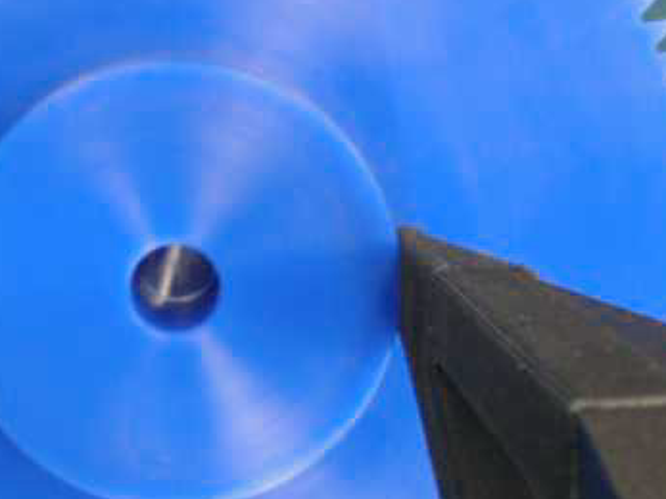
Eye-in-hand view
Looking through the camera, the spot at 624,325 is about 118 millimetres away.
Straight-line distance, the spot at 645,388 to the spot at 434,309: 40 millimetres.
From the viewpoint of this photo, the spot at 434,309 is 140 millimetres away.
In camera coordinates, the spot at 655,463 has a depth of 93 millimetres.
Along the camera's viewing axis, the spot at 645,388 is 102 millimetres out.
